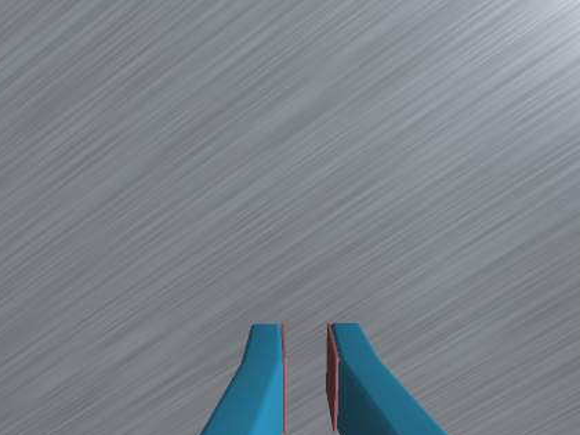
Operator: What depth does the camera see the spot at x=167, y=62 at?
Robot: 0.141 metres
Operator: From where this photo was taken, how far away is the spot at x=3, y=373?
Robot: 0.165 metres
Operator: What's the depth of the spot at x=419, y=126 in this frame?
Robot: 0.147 metres
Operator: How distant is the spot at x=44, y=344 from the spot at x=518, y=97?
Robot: 0.152 metres
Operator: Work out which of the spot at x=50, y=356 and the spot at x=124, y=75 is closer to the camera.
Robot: the spot at x=124, y=75
